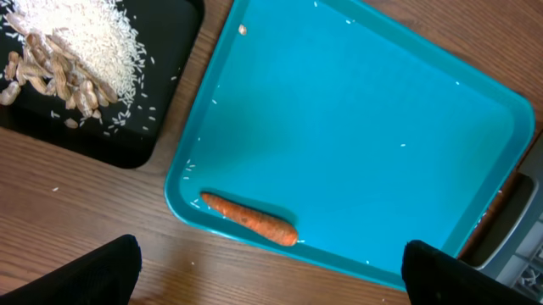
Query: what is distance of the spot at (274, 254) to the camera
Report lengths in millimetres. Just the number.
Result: 370
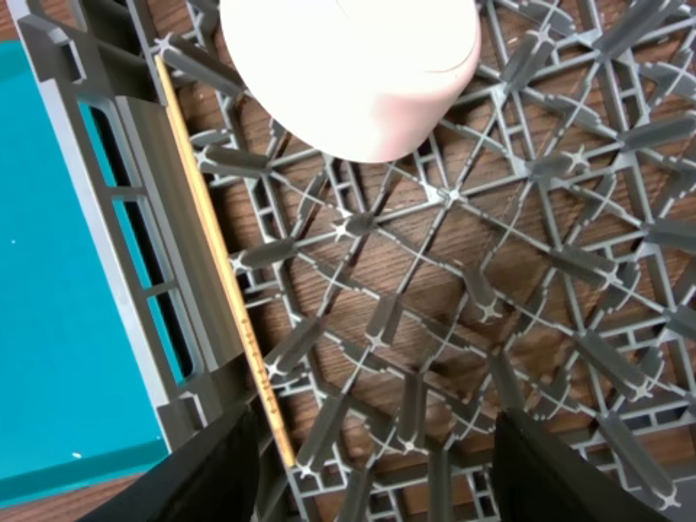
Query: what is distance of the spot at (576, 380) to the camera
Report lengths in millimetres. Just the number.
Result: 281
